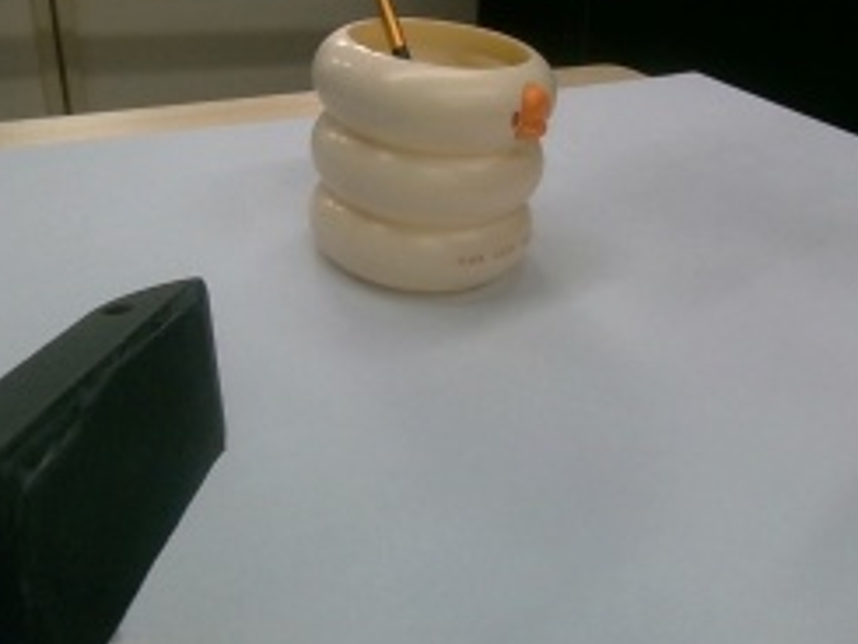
**Question:** Looking at the cream ringed holder, how wide is it? No need to be exact.
**Answer:** 0.10 meters

**Question:** How far does the cream ringed holder lie from the point of view of this shot? No need to be exact.
**Answer:** 0.30 meters

